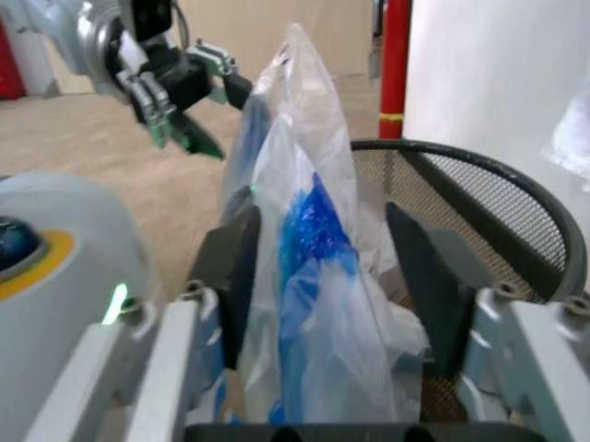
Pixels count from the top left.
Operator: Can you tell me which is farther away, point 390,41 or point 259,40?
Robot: Point 259,40
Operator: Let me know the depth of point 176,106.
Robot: 0.299 meters
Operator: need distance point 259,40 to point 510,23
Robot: 1.689 meters
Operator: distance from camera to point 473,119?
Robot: 0.656 meters
